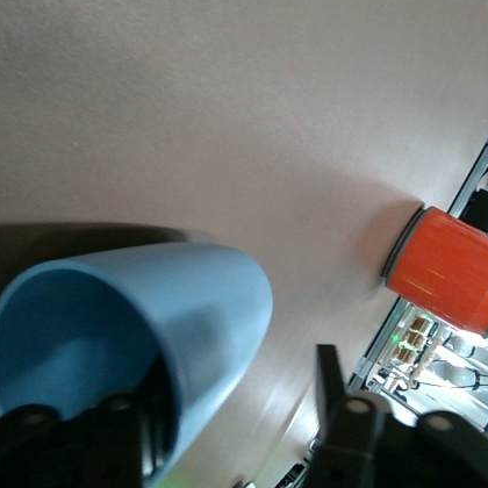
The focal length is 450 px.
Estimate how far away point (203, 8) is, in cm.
16.7
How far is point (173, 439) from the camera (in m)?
0.132
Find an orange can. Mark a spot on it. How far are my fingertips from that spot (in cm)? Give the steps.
Where the fingertips would meet: at (250, 384), depth ≈ 16.4 cm
Orange can: at (452, 270), depth ≈ 77.9 cm
Forward = object depth - fingertip depth = 77.9 - 16.4 = 61.5 cm
Right of the fingertips ≈ 31.1 cm
Down from the fingertips ≈ 3.5 cm
Straight-line distance = sqrt(forward^2 + right^2 + down^2) = sqrt(61.5^2 + 31.1^2 + 3.5^2) = 69.0 cm
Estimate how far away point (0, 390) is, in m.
0.145
